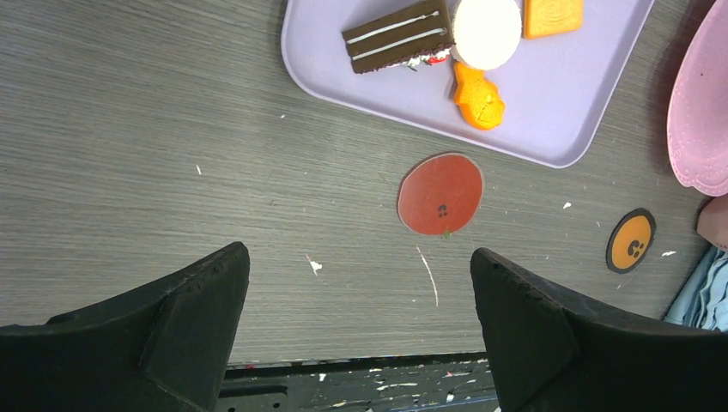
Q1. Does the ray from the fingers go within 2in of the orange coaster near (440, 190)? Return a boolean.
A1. false

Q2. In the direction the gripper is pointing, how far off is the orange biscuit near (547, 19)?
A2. 8.9in

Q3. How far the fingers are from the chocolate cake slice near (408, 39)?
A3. 6.4in

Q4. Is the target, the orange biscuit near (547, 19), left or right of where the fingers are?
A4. right

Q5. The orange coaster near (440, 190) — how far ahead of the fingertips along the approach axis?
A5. 5.7in

